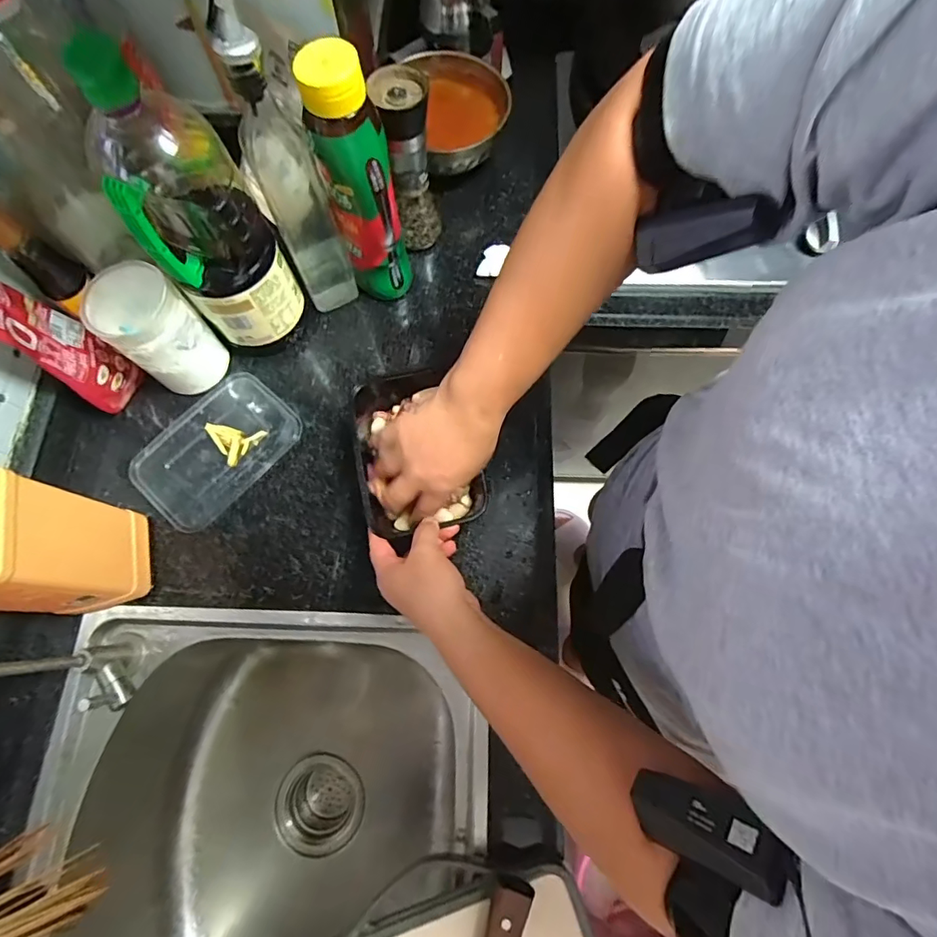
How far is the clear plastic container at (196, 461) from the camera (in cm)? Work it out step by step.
Endpoints: (154, 509), (275, 393)
Real size ≈ 18.4 cm
Size in the image = √((275 - 154)² + (509 - 393)²) = 168 px
Focal length ≈ 480 px
Depth = focal length · real size / size in the image = 480 · 18.4 / 168 = 52.6 cm
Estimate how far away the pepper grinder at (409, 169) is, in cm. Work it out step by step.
Endpoints: (387, 65), (432, 248)
Real size ≈ 21.2 cm
Size in the image = √((432 - 387)² + (248 - 65)²) = 188 px
Depth = focal length · real size / size in the image = 480 · 21.2 / 188 = 54.1 cm
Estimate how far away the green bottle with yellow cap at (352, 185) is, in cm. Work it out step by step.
Endpoints: (315, 39), (397, 300)
Real size ≈ 27.8 cm
Size in the image = √((397 - 315)² + (300 - 39)²) = 274 px
Depth = focal length · real size / size in the image = 480 · 27.8 / 274 = 48.7 cm
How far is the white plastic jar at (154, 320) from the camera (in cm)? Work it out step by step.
Endpoints: (94, 276), (224, 376)
Real size ≈ 17.3 cm
Size in the image = √((224 - 94)² + (376 - 276)²) = 164 px
Depth = focal length · real size / size in the image = 480 · 17.3 / 164 = 50.6 cm
